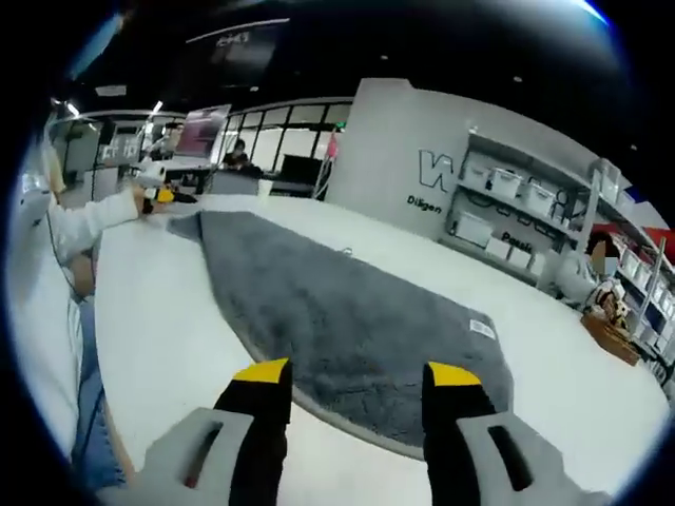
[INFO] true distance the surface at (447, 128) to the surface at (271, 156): 3.8 meters
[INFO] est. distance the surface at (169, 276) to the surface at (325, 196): 3.1 meters
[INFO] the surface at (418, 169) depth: 2.6 meters
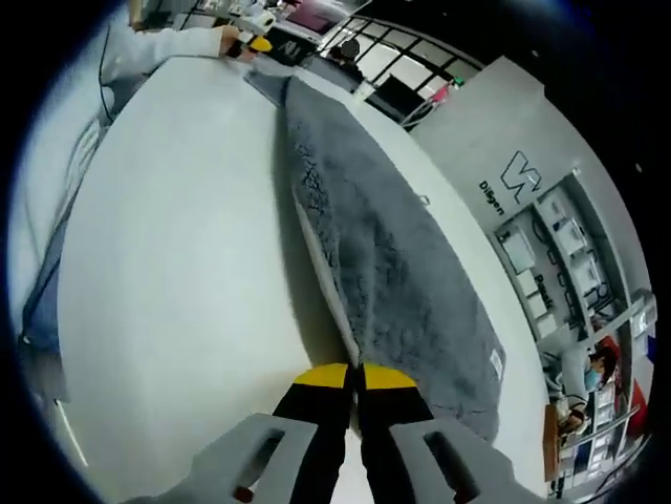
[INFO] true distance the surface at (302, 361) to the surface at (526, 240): 2.4 meters
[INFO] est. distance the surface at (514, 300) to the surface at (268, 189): 0.9 meters
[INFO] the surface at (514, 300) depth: 0.7 meters
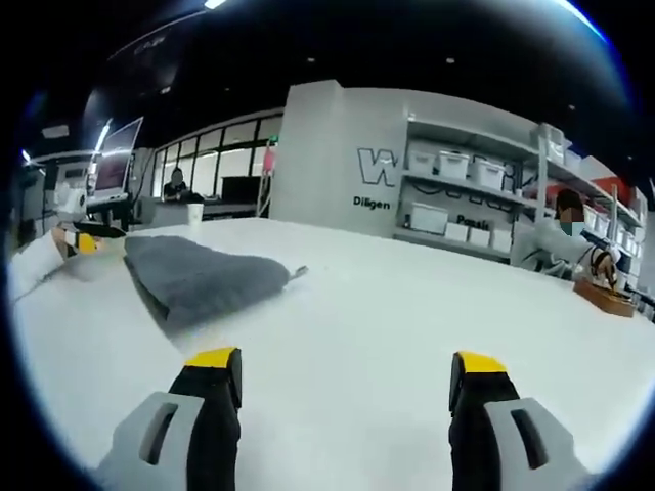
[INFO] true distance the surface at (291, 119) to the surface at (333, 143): 0.7 meters
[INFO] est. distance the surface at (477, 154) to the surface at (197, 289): 2.9 meters
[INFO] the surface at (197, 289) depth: 0.2 meters
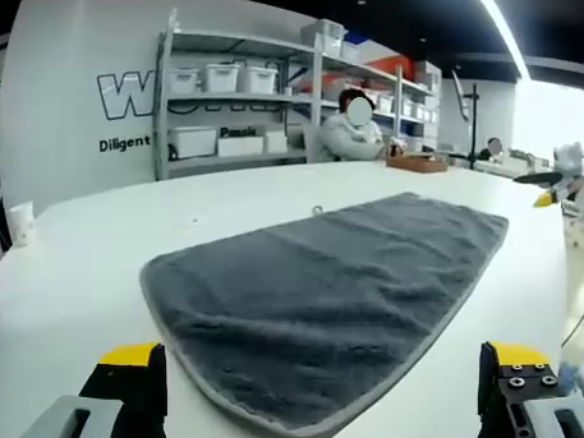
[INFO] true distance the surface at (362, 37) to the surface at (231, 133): 2.8 meters
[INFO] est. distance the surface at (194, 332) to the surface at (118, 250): 0.3 meters
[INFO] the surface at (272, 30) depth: 2.7 meters
